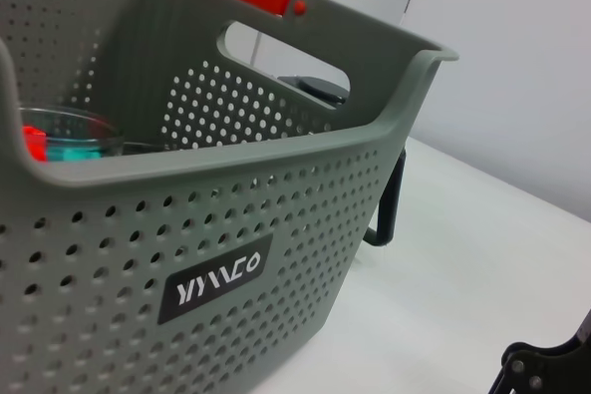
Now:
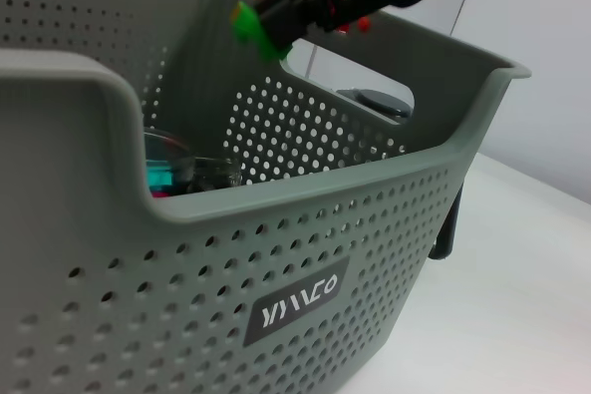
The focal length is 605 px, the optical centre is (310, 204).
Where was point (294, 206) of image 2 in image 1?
[205, 178]
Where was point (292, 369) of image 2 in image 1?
[216, 349]
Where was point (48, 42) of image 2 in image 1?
out of view
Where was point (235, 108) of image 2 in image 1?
[173, 92]
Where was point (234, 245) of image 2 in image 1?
[139, 217]
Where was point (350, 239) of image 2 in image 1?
[272, 216]
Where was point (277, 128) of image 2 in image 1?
[216, 113]
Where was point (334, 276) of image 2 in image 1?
[257, 254]
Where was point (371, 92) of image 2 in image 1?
[312, 79]
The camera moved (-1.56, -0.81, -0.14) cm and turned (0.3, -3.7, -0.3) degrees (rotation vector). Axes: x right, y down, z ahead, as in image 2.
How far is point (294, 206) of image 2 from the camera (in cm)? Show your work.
Match in image 1: (205, 178)
Lens distortion: small
With the camera's turn undone = (205, 178) rotated by (-0.3, 3.7, 0.3) degrees = (245, 181)
Parallax in x = 245 - 294 = -49 px
Pixels from centre = 245 - 310 = -65 px
Depth = (focal length * move right - pixels from centre * move ahead) / parallax = (605 * (-1.56) - (-65) * (-0.14)) / (-49) = (-943.8 - 9.1) / (-49) = -952.9 / (-49) = 19.4 cm
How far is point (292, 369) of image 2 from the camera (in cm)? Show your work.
Match in image 1: (216, 349)
Lens distortion: small
With the camera's turn undone = (216, 349) rotated by (-0.3, 3.7, 0.3) degrees = (255, 351)
Parallax in x = 255 - 292 = -37 px
Pixels from centre = 255 - 310 = -55 px
Depth = (focal length * move right - pixels from centre * move ahead) / parallax = (605 * (-1.56) - (-55) * (-0.14)) / (-37) = (-943.8 - 7.7) / (-37) = -951.5 / (-37) = 25.7 cm
